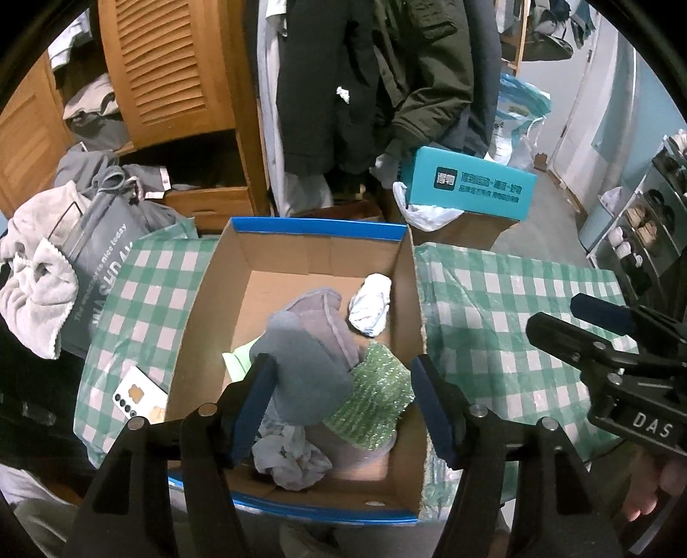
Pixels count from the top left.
### What's the camera's distance to point (402, 403)?
0.221 metres.

### How far back from the lens is point (504, 218)?
0.594 metres.

### Please identify which of point (222, 380) and point (158, 142) is nearest the camera.
Point (222, 380).

### Is point (446, 362) more remote from the camera than point (173, 97)? Answer yes or no.
No.

### what is distance of point (378, 260) to the camera
0.354 metres.

### How far apart, point to point, are point (158, 142) and point (378, 260)?
0.751 metres.

### How far is point (504, 218) to point (222, 380)?
0.732 metres.

